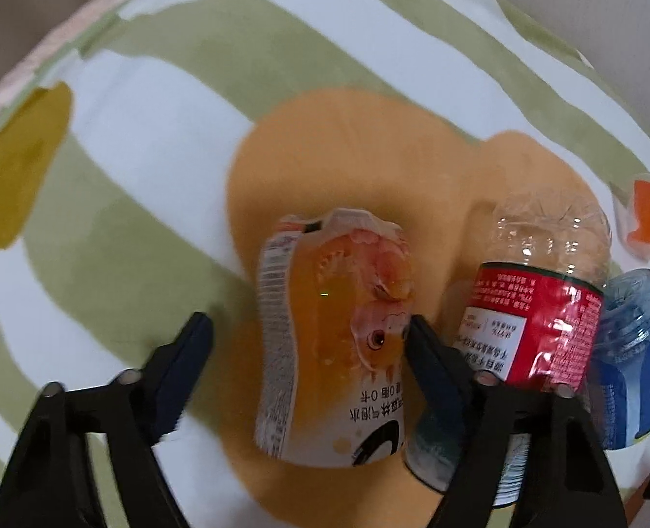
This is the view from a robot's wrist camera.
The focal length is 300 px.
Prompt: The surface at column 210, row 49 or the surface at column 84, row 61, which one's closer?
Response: the surface at column 210, row 49

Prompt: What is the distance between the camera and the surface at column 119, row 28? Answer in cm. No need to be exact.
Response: 17cm

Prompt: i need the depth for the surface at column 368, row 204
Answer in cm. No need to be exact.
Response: 13cm

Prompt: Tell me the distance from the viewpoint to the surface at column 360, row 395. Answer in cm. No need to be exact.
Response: 8cm

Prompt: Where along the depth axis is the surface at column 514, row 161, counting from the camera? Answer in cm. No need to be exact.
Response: 15cm

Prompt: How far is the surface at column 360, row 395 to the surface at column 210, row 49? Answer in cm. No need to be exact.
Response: 17cm

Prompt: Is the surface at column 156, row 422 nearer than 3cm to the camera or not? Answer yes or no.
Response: no

